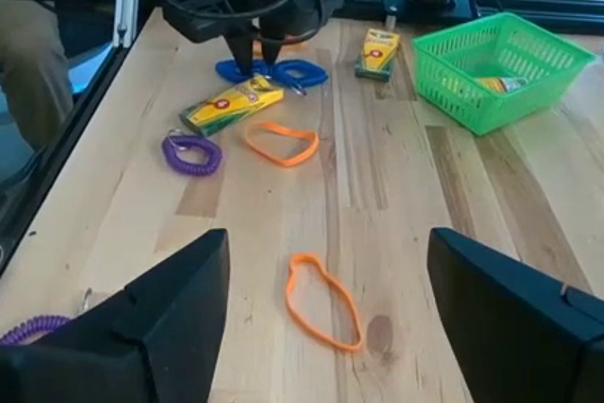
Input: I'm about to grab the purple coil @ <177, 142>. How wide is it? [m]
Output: approximately 0.047m
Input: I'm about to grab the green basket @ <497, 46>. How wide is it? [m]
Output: approximately 0.166m
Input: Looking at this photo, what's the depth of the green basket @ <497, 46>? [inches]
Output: approximately 20.9in
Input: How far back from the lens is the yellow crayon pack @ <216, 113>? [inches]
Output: approximately 16.8in
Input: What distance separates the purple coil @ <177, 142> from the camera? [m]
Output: approximately 0.407m
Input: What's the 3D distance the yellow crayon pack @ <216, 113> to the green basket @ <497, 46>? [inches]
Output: approximately 13.1in
